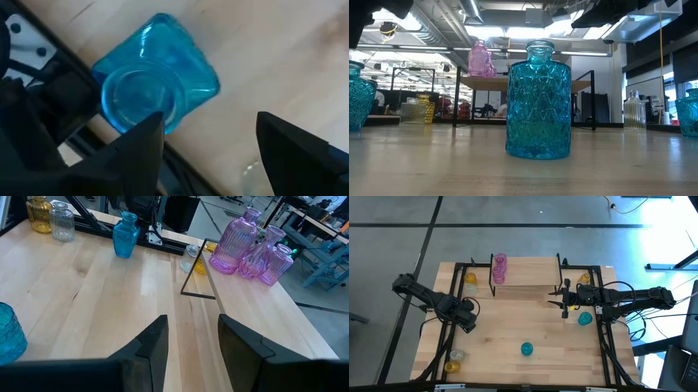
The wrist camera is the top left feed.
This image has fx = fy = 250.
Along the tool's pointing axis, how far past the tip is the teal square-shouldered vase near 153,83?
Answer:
About 3.7 cm along the axis.
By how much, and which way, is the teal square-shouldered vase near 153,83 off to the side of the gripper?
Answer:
From here, 2.9 cm left.
